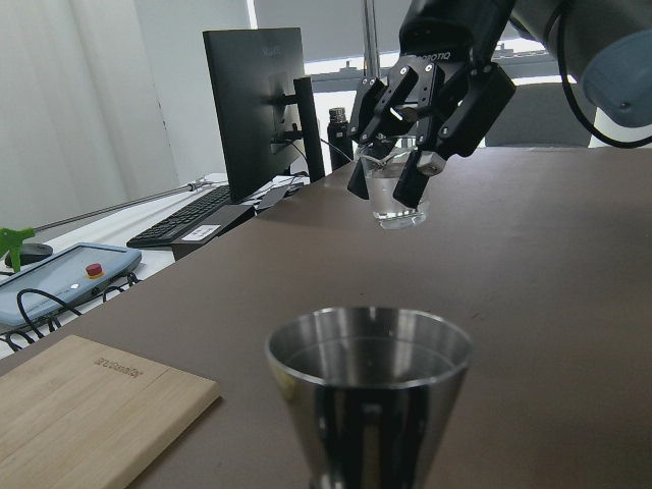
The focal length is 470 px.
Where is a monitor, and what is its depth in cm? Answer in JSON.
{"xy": [261, 86], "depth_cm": 102.5}
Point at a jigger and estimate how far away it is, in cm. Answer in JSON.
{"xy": [370, 377], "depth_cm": 23.7}
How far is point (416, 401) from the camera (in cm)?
16.0
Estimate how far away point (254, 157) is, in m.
1.006
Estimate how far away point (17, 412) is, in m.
0.451
